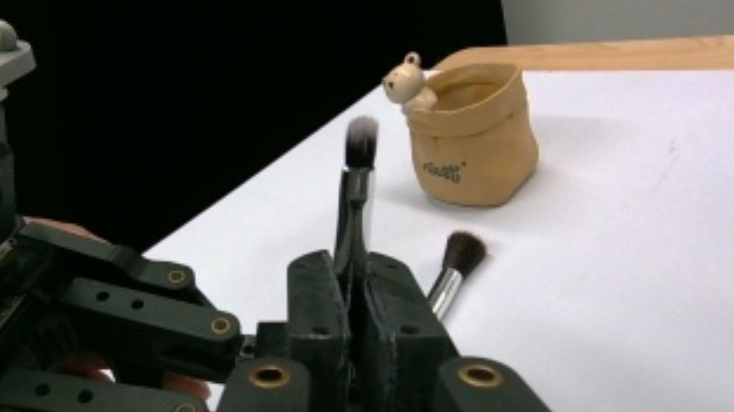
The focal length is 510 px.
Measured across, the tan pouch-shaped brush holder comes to 7.6 cm.
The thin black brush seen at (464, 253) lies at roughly 30.7 cm from the camera.
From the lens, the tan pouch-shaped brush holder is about 32.4 cm away.
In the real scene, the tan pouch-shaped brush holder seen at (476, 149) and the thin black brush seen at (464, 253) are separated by 7.0 cm, point to point.
